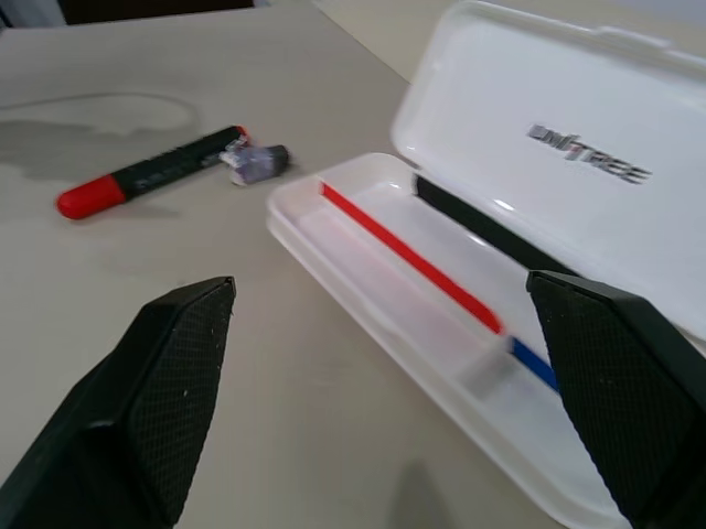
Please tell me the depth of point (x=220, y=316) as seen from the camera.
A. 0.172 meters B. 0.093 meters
B. 0.093 meters
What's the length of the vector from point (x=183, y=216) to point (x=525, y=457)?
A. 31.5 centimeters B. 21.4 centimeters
B. 21.4 centimeters
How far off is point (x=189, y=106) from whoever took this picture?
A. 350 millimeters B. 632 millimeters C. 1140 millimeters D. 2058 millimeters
A. 350 millimeters
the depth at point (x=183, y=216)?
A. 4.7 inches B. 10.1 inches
B. 10.1 inches
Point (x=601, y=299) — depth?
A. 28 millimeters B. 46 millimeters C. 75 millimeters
C. 75 millimeters
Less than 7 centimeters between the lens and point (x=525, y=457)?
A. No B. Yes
A. No
